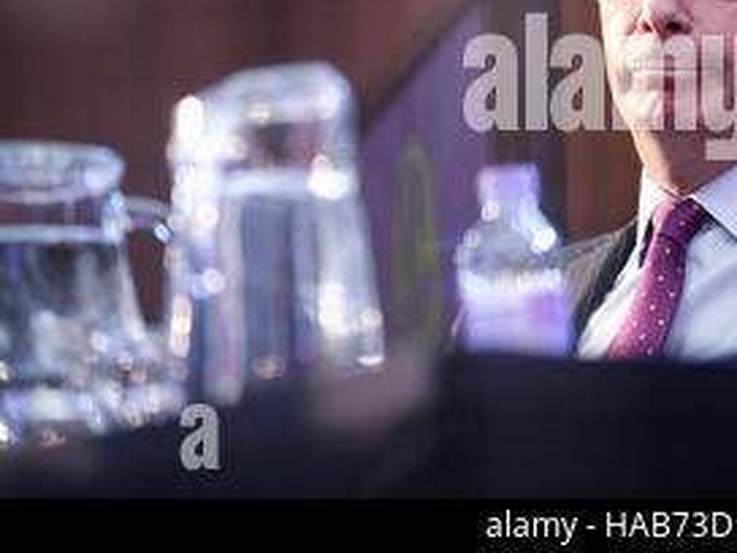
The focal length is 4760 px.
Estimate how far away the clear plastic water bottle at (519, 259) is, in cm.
306.8
